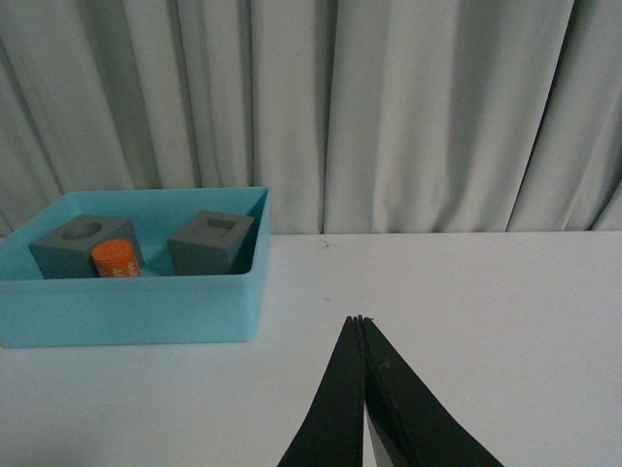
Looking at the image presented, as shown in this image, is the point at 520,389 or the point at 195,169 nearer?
the point at 520,389

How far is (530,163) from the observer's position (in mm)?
620

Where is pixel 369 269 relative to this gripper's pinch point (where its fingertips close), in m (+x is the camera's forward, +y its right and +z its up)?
(0.495, 0.081, -0.025)

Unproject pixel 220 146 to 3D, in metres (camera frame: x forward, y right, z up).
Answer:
(0.581, -0.138, 0.138)

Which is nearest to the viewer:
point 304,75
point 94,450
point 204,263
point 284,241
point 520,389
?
point 94,450

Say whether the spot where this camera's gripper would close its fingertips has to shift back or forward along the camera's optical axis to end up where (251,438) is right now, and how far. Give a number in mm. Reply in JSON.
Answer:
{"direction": "forward", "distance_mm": 260}

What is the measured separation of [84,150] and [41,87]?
98 mm

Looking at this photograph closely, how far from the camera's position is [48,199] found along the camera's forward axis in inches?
25.50

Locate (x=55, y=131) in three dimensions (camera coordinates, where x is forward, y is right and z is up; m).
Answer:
(0.569, -0.380, 0.158)

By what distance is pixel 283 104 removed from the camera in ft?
1.81

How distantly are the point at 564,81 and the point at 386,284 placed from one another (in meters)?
0.38

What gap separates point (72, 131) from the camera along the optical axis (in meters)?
0.57

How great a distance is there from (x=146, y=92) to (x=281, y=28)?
8.00 inches

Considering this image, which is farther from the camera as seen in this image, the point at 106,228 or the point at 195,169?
the point at 195,169

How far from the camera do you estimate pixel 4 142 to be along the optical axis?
23.39 inches

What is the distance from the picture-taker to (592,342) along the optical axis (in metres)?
0.46

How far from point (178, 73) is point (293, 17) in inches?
6.92

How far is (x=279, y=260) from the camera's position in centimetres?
61.6

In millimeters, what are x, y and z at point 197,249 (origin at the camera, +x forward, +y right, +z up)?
(495, -146, -15)

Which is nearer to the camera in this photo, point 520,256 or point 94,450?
point 94,450

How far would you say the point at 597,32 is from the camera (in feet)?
1.64

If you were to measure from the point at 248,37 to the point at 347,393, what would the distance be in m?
0.54

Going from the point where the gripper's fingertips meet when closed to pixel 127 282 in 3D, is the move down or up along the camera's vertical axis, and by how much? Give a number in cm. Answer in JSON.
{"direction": "down", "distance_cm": 2.4}

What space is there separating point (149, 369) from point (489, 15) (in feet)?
2.00

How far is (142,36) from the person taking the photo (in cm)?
49.1

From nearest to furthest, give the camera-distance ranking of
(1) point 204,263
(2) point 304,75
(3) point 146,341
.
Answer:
(3) point 146,341 < (1) point 204,263 < (2) point 304,75

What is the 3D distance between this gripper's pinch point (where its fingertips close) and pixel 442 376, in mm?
372
